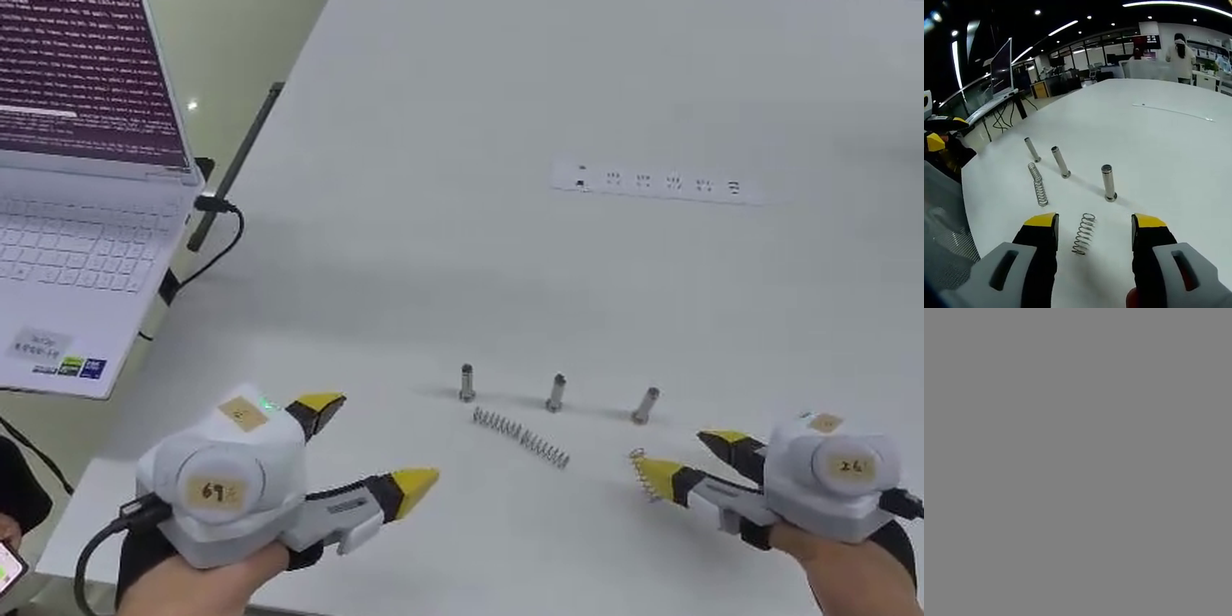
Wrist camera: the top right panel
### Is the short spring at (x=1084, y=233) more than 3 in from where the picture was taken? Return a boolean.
True

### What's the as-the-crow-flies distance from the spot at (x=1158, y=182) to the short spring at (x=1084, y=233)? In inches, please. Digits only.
5.0

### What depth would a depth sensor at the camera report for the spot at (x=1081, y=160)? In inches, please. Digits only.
10.2

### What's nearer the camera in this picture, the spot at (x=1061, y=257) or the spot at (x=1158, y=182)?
spot at (x=1061, y=257)

